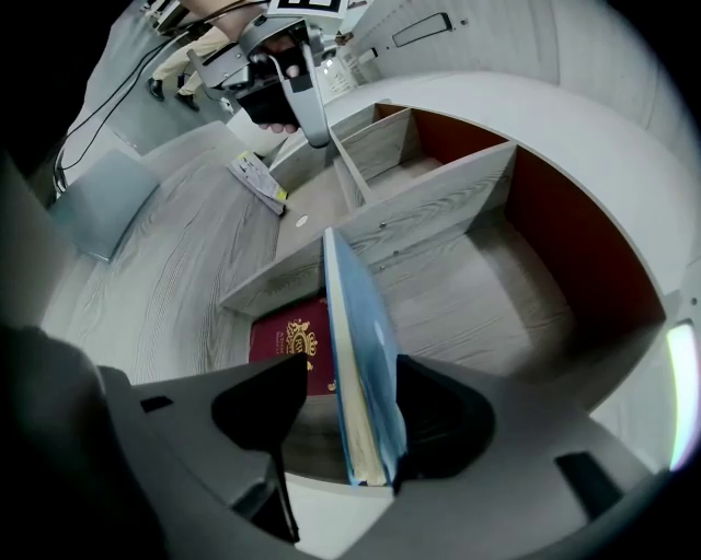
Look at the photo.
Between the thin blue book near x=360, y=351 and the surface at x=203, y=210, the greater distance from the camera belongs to the surface at x=203, y=210.
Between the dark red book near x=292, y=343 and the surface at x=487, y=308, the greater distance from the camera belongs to the dark red book near x=292, y=343.
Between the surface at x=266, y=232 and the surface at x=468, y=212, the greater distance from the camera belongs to the surface at x=266, y=232.
